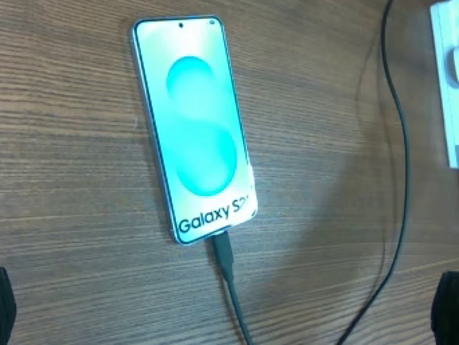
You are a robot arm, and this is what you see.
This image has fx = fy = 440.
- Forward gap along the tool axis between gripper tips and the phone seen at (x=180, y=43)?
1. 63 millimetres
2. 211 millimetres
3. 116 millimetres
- 2. 211 millimetres
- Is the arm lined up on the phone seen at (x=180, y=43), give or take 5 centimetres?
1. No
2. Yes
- 2. Yes
